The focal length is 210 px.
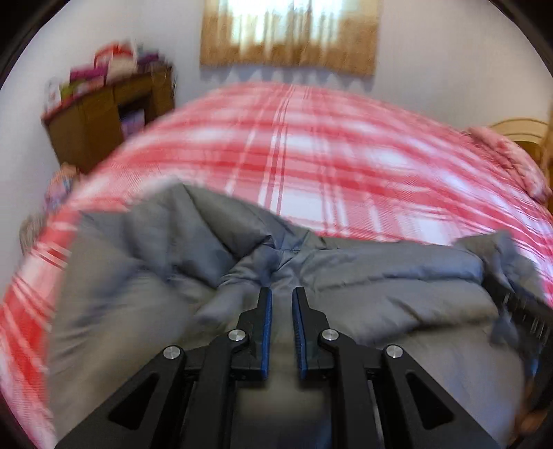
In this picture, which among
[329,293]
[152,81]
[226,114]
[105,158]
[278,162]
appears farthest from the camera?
[152,81]

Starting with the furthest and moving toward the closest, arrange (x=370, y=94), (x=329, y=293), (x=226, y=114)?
(x=370, y=94), (x=226, y=114), (x=329, y=293)

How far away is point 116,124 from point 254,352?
163.1cm

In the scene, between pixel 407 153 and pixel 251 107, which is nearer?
pixel 407 153

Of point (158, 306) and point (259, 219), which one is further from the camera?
point (259, 219)

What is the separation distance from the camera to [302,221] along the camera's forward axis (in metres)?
0.203

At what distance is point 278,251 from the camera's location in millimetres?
148

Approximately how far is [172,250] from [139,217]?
0.150ft

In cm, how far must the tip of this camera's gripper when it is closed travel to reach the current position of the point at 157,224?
10.2

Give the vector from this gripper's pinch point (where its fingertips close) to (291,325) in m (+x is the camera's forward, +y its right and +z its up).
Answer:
(-0.036, 0.006, -0.008)

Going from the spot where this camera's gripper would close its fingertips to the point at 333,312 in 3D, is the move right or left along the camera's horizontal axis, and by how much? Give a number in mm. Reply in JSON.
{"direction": "right", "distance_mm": 29}

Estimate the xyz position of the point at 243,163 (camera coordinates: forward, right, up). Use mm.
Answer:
(270, -48, 98)

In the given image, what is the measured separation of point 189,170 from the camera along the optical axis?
255mm

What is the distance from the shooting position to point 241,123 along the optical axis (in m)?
0.395

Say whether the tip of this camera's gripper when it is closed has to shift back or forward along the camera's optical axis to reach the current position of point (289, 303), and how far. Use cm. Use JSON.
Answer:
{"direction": "back", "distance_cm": 2.0}

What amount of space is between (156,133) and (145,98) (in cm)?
156.5

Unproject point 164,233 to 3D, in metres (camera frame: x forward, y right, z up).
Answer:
(0.138, -0.083, 0.002)

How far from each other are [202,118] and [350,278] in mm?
491

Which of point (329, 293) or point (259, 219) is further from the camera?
point (259, 219)

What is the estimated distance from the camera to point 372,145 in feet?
1.179

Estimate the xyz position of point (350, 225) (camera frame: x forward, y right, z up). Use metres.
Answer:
(0.205, 0.072, 0.012)

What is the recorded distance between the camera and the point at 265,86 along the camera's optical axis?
0.812m

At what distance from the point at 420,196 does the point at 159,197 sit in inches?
12.69

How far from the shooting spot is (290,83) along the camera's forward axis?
1502 millimetres

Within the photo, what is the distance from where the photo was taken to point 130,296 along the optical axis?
0.102 meters

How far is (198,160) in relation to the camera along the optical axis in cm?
27.4

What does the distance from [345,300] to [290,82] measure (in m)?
1.970
